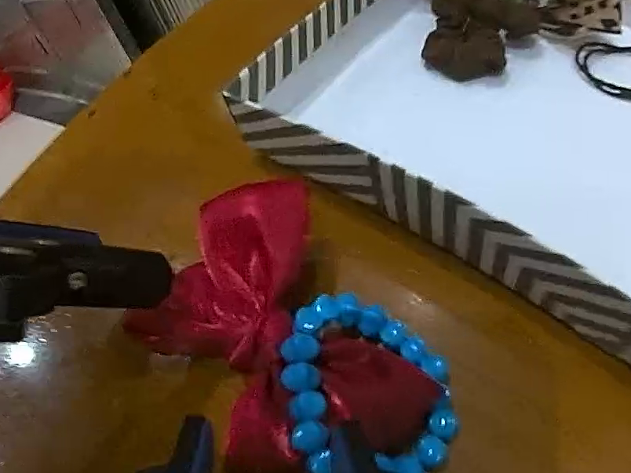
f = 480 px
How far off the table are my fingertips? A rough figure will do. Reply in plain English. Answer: The tips are 3 cm up.
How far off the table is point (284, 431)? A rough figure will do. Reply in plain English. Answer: Its height is 2 cm.
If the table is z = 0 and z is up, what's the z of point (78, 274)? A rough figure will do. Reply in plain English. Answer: It's 7 cm up.
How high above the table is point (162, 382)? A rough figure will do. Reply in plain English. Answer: Its height is 0 cm.
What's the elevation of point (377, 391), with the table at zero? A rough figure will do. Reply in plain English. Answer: Its height is 2 cm.
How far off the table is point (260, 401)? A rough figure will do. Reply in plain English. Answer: Its height is 2 cm.
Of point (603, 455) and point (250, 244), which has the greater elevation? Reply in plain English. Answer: It's point (250, 244).
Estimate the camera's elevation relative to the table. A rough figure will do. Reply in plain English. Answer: It's 16 cm up.
